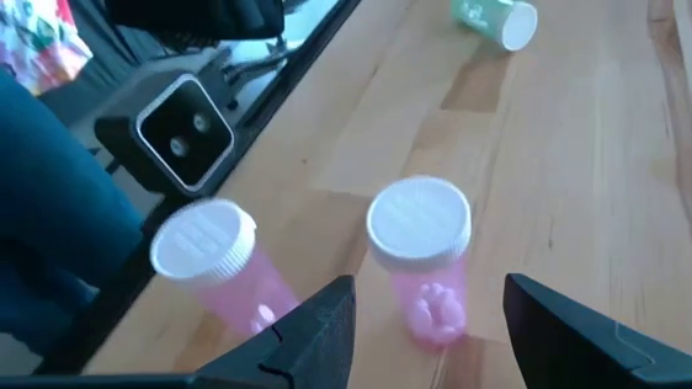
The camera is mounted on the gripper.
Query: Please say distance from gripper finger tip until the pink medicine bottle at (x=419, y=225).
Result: 2.2 centimetres
